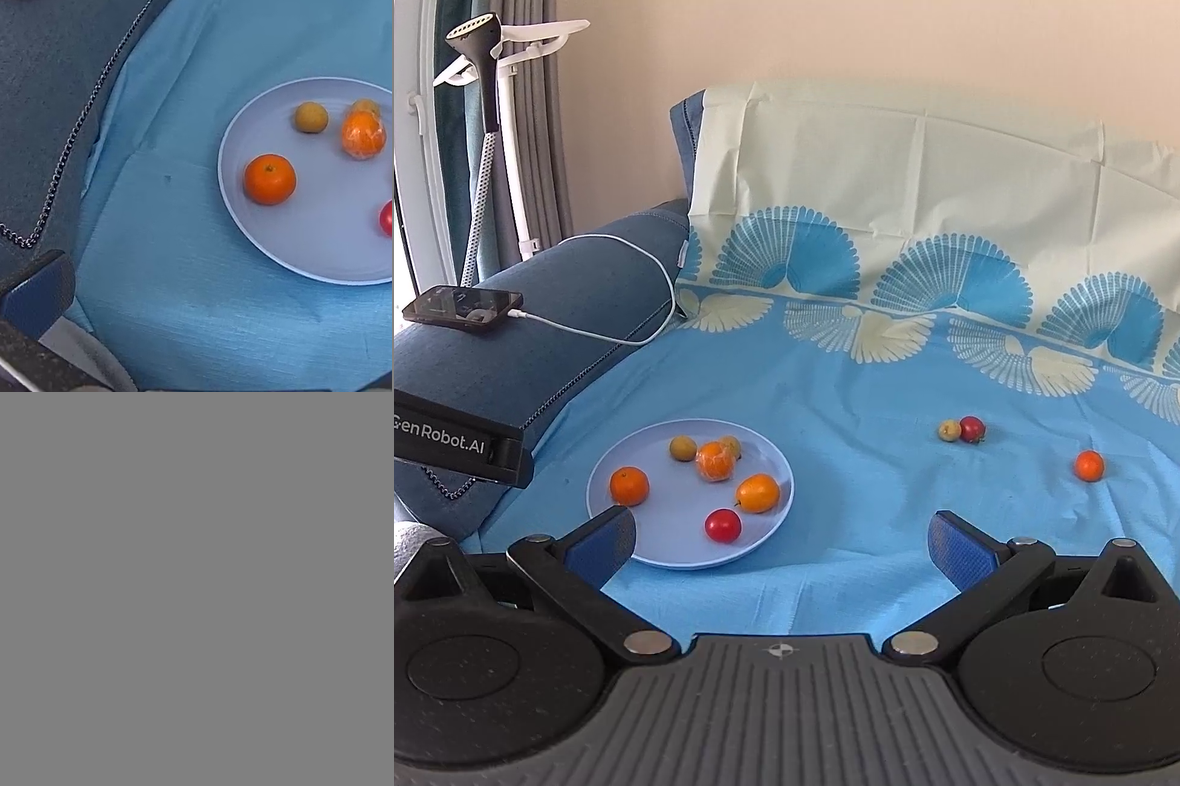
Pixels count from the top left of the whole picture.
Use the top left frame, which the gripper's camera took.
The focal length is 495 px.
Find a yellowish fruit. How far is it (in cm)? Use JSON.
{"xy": [310, 116], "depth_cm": 40.2}
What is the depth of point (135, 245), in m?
0.346
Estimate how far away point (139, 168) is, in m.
0.388
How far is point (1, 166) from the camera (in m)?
0.277
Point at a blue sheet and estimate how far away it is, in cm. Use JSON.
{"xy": [319, 25], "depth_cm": 50.3}
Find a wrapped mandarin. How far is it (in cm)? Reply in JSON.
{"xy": [363, 136], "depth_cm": 37.6}
